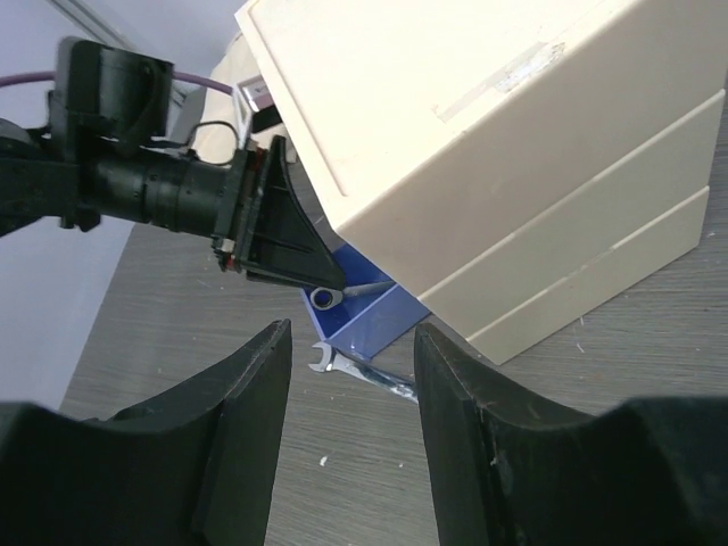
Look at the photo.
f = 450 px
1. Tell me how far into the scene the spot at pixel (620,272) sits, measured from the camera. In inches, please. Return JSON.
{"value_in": 11.9}
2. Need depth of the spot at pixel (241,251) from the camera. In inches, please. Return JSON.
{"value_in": 12.3}
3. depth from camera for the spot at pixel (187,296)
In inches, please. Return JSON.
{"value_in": 24.5}
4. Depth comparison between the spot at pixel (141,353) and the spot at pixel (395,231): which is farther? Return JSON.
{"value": "spot at pixel (141,353)"}
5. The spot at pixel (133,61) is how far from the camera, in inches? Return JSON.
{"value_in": 11.2}
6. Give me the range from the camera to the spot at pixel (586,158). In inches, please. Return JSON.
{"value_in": 7.8}
